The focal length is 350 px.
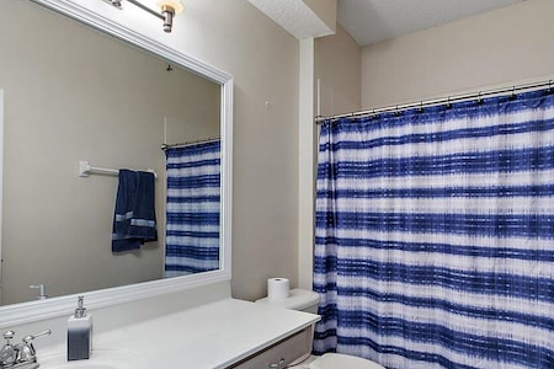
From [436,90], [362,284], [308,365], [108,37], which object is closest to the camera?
[108,37]

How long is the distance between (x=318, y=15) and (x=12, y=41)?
5.18 ft

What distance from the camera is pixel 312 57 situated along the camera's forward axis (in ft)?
7.92

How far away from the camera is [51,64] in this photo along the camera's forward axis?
1.21 meters

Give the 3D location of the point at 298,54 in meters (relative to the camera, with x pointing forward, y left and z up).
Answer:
(2.44, -0.14, 0.86)

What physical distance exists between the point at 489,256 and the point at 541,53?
1531 millimetres

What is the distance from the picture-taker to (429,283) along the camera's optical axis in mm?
1945

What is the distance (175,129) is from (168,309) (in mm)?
780

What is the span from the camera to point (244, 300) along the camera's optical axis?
182cm

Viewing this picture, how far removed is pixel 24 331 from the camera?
1032 mm

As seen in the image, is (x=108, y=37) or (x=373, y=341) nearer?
(x=108, y=37)

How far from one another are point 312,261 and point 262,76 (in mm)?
1198

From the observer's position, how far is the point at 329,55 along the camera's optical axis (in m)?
2.64

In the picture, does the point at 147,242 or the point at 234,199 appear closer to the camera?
the point at 147,242

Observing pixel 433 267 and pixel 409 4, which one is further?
pixel 409 4

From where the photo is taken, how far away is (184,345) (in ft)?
3.72

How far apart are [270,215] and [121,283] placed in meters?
0.99

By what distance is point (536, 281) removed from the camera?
5.39 ft

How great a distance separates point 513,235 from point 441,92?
4.58ft

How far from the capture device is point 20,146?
3.64 ft

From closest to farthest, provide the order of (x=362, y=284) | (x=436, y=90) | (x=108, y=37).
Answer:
(x=108, y=37) → (x=362, y=284) → (x=436, y=90)

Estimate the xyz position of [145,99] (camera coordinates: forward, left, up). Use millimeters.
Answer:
(1493, 544, 349)

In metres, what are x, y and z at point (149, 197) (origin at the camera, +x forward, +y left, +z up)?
(1.47, 0.53, -0.06)
